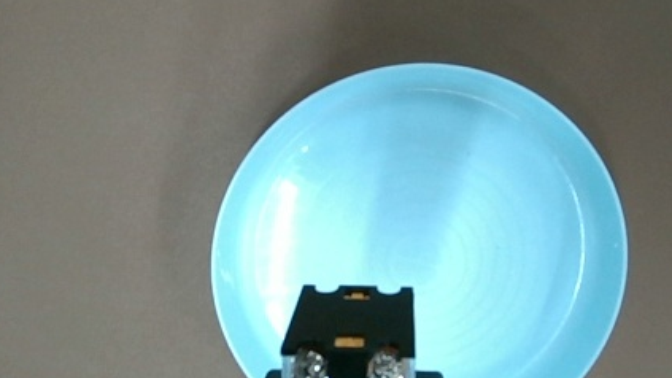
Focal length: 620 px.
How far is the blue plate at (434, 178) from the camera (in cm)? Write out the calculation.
Real size ≈ 18.0 cm
Opposite edges: (225, 195), (624, 285)
Size in pixels = √((624 − 225)² + (285 − 195)²) = 409 px
Depth = focal length × real size ÷ size in pixels = 620 × 18.0 ÷ 409 = 27.3 cm
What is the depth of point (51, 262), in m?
0.281
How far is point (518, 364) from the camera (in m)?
0.297
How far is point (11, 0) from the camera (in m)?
0.254
